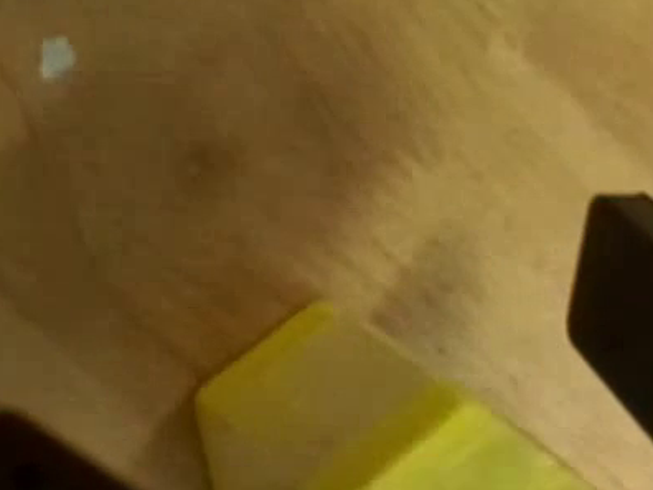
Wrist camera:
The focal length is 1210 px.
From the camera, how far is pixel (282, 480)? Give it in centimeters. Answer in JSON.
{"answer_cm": 15.2}
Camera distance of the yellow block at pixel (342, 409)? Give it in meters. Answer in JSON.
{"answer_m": 0.160}
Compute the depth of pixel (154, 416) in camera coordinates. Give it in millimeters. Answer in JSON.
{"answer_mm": 179}
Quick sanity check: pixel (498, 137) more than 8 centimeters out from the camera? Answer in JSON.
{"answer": true}
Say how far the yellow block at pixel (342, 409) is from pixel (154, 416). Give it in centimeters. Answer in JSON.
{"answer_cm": 3.3}
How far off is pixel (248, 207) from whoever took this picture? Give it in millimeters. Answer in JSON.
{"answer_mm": 177}
